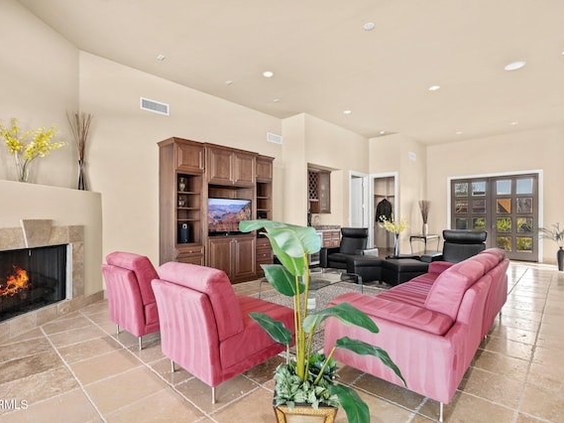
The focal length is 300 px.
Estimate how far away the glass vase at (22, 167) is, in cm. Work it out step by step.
Opposite edges: (20, 153), (26, 182)
Actual size ≈ 33.9 cm
Size in the image = √((26 - 20)² + (182 - 153)²) = 30 px
Depth = focal length · actual size / size in the image = 300 · 33.9 / 30 = 339.0 cm
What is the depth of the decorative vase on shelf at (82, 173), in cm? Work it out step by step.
Opposite edges: (82, 160), (82, 190)
Actual size ≈ 41.4 cm
Size in the image = 190 - 160 = 30 px
Depth = focal length · actual size / size in the image = 300 · 41.4 / 30 = 414.0 cm
